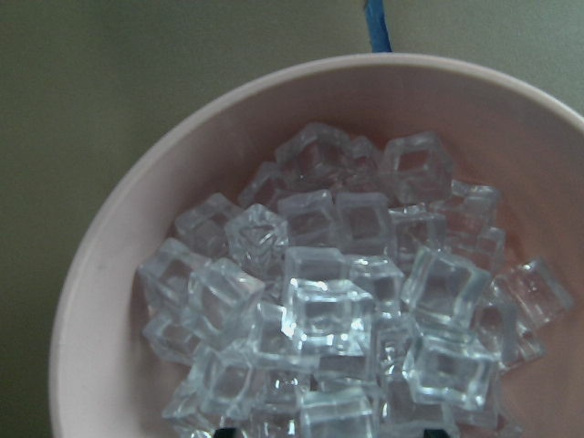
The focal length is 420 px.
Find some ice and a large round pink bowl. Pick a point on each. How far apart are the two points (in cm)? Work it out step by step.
Ice: pixel (199, 225), depth ≈ 17.0 cm
Large round pink bowl: pixel (512, 137), depth ≈ 14.7 cm
Offset across the image ≈ 11.8 cm
Depth offset = 17.0 − 14.7 = 2.3 cm
Straight-line distance = √(offset across the image² + depth offset²) = √(11.8² + 2.3²) = 12.0 cm
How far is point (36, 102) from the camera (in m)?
0.21
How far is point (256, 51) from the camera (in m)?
0.22
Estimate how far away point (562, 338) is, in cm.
17.9
